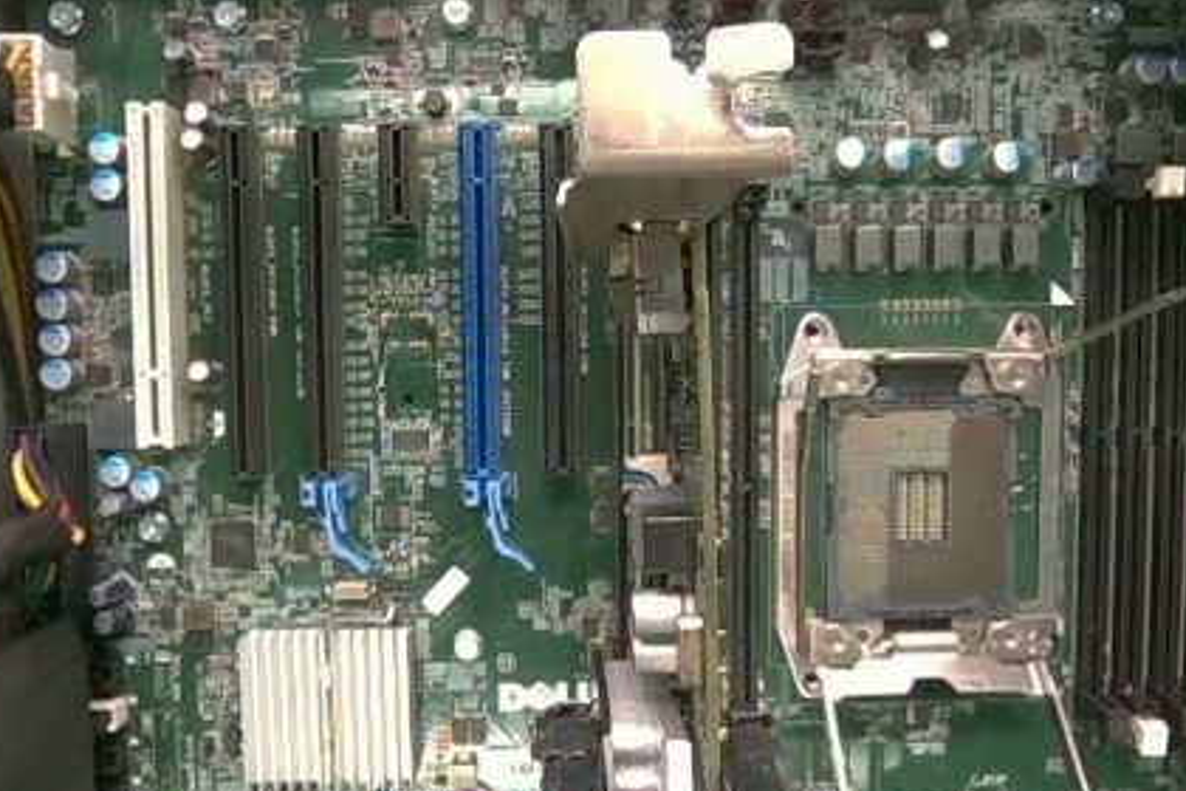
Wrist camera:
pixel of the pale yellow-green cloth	no pale yellow-green cloth visible
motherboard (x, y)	(396, 546)
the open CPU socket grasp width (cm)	8
